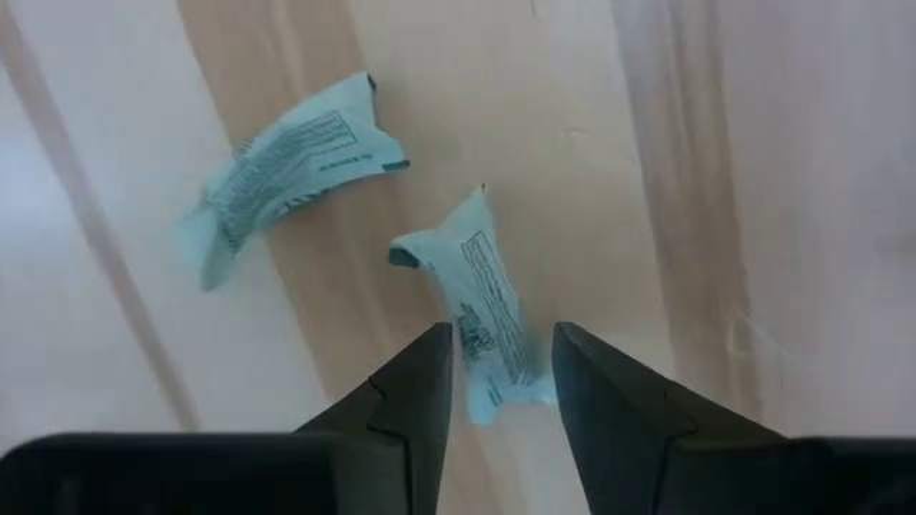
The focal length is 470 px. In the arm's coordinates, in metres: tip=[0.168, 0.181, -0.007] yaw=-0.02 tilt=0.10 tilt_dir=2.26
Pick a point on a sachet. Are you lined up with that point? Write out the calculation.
Sachet: pixel (485, 292)
Spot straight below the gripper: (503, 337)
Gap right in the image ≈ -0.004 m
Gap up in the image ≈ 0.011 m
Image right, in the arm's axes = (cos(yaw), sin(yaw)) = (cos(-0.02), sin(-0.02)) = (1.000, -0.020)
Image up, in the arm's axes = (-sin(yaw), cos(yaw)) = (0.020, 1.000)
Move = gap right × image right + gap up × image up = -0.004 × (1.000, -0.020) + 0.011 × (0.020, 1.000) = (-0.004, 0.011) m
Target = tip + move = (0.168, 0.181) + (-0.004, 0.011) = (0.164, 0.192) m
Length of the move = √((-0.004)² + 0.011²) = 0.012 m
Lined up (within 0.02 m)? 0.012 < 0.02, so yes
